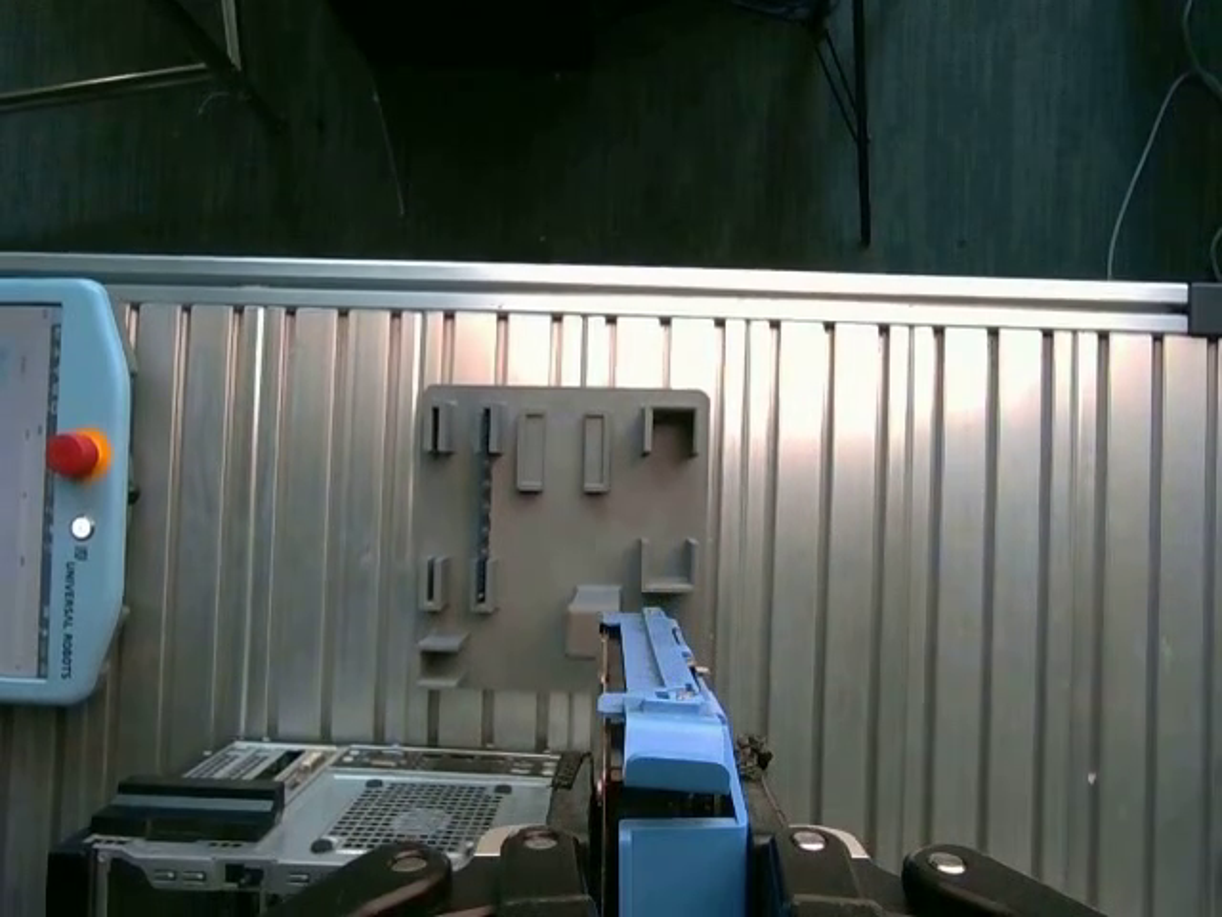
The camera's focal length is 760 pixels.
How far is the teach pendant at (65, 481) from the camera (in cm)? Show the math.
True size ≈ 29.0 cm
Opposite edges: (65, 279), (65, 703)
Size in pixels = 703 - 279 = 424 px
Distance = focal length · true size / size in pixels = 760 · 29.0 / 424 = 52.0 cm
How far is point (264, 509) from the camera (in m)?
0.552
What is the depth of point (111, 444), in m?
0.510
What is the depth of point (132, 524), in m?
0.553
